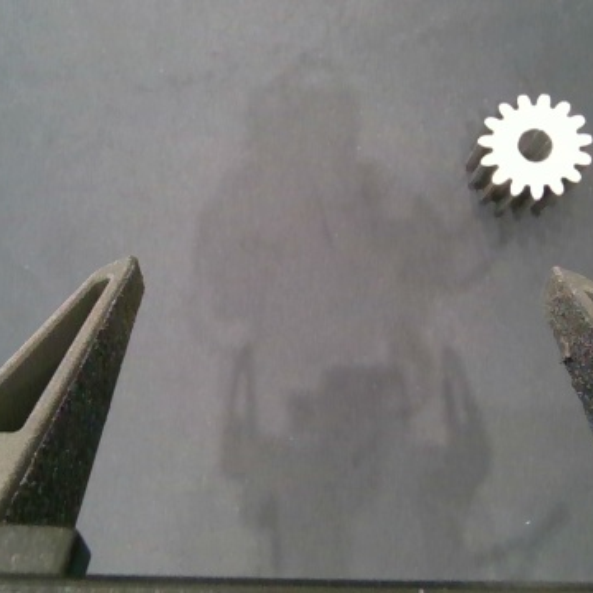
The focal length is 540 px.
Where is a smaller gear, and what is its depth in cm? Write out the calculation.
Position in the image: (526, 157)
Edge pixels: (488, 117), (564, 185)
Span in the image = sqrt((564 - 488)**2 + (185 - 117)**2) = 102 px
True span ~ 4.7 cm
Distance = focal length * true span / span in the image = 540 * 4.7 / 102 = 24.9 cm
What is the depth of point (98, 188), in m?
0.295
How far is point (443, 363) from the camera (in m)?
0.268
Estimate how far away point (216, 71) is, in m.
0.297
